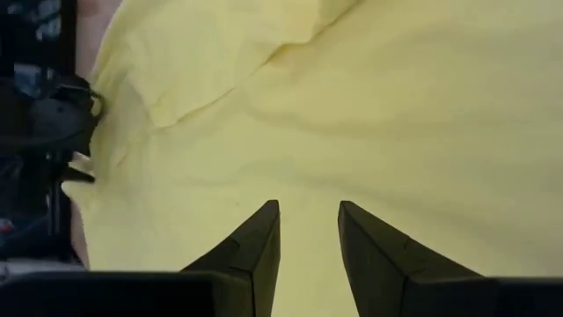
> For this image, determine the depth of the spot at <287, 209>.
I'd say 20.4 centimetres.
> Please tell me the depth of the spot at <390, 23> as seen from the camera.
Depth: 15.1 centimetres.
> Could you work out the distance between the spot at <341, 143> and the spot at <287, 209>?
About 6.3 centimetres, straight-line.
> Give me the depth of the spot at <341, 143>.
That's 17.3 centimetres.
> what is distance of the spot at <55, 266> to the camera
The camera is 50.8 centimetres from the spot at <55, 266>.
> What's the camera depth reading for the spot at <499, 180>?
Looks like 12.4 centimetres.
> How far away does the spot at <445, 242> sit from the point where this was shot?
That's 13.9 centimetres.
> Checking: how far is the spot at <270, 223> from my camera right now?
About 8.1 centimetres.
